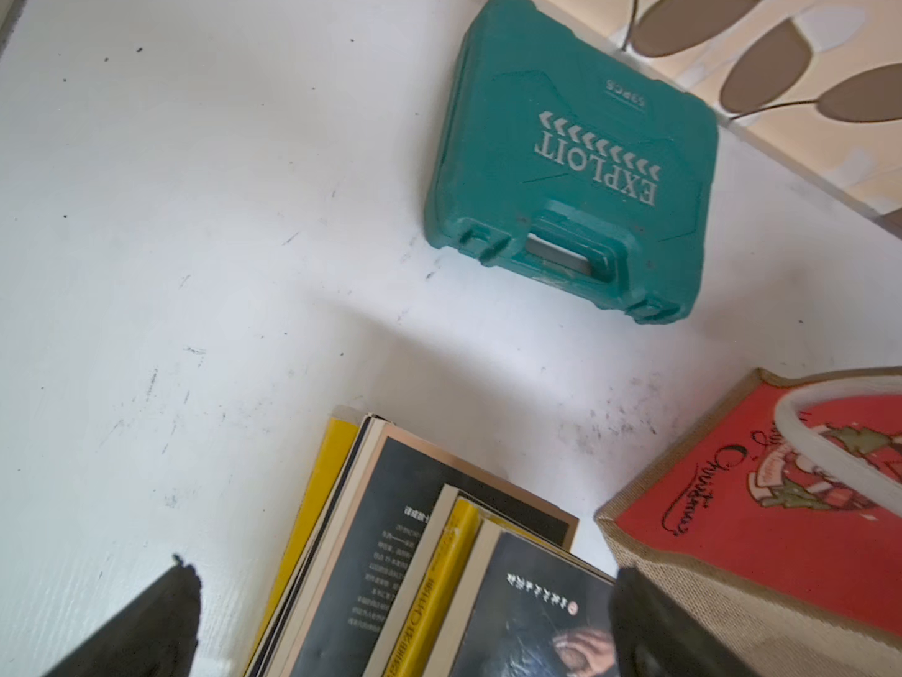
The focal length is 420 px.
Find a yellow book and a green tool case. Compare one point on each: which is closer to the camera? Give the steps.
Yellow book: at (421, 628), depth ≈ 19.3 cm
Green tool case: at (578, 151), depth ≈ 32.9 cm
Compare the depths: 19.3 < 32.9
Closer: yellow book
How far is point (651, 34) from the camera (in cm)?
43.0
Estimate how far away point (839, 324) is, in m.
0.49
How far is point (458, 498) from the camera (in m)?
0.21
